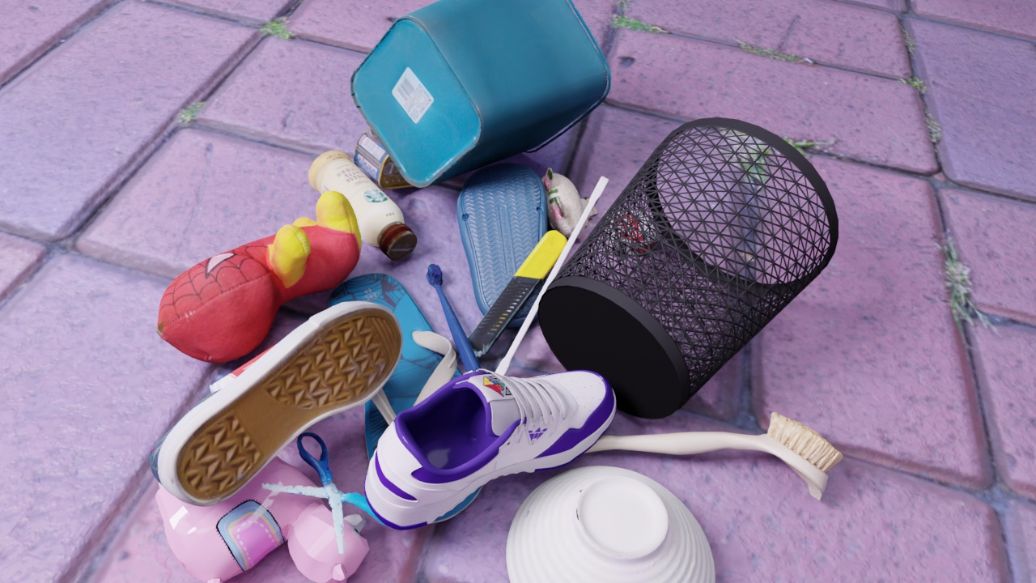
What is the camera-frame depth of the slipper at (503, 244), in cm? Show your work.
Edge pixels: (472, 174), (500, 295)
Actual size across the view ≈ 14.0 cm
Apparent size = √((500 - 472)² + (295 - 174)²) = 124 px
Focal length ≈ 740 px
Depth = focal length · actual size / apparent size = 740 · 14.0 / 124 = 83.5 cm
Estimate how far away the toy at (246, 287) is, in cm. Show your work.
Edge pixels: (161, 338), (359, 228)
Actual size across the view ≈ 22.3 cm
Apparent size = √((359 - 161)² + (338 - 228)²) = 227 px
Depth = focal length · actual size / apparent size = 740 · 22.3 / 227 = 72.7 cm
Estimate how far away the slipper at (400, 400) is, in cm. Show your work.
Edge pixels: (367, 274), (438, 522)
Actual size across the view ≈ 24.8 cm
Apparent size = √((438 - 367)² + (522 - 274)²) = 258 px
Depth = focal length · actual size / apparent size = 740 · 24.8 / 258 = 71.1 cm
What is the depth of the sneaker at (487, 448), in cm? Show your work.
Edge pixels: (364, 492), (608, 382)
Actual size across the view ≈ 22.2 cm
Apparent size = √((608 - 364)² + (492 - 382)²) = 268 px
Depth = focal length · actual size / apparent size = 740 · 22.2 / 268 = 61.3 cm
